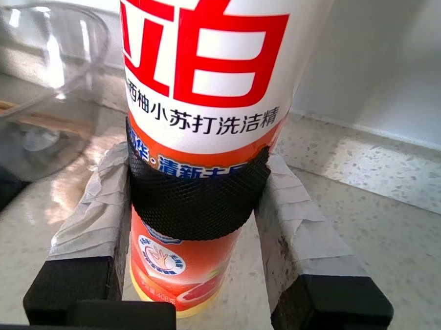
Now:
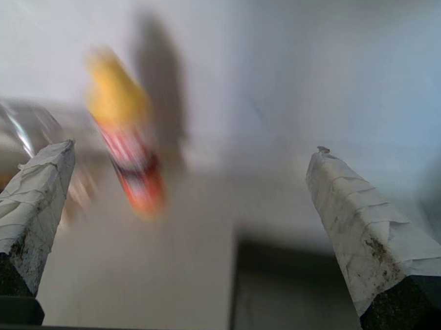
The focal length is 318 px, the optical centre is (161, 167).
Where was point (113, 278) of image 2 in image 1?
hidden
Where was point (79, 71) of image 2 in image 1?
out of view
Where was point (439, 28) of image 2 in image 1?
out of view
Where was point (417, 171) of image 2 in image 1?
out of view
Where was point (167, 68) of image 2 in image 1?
out of view
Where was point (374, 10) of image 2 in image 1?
out of view
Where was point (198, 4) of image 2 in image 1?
out of view
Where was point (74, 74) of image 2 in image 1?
out of view
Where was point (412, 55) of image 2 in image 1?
out of view
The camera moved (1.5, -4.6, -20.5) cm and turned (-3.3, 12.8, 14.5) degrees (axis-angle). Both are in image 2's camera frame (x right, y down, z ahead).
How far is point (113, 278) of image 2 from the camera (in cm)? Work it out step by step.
Same point in image 1: hidden, so can't triangulate
Estimated depth ≈ 38.2 cm
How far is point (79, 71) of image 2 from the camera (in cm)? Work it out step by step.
Same point in image 1: out of view, so can't triangulate
Estimated depth ≈ 39.6 cm
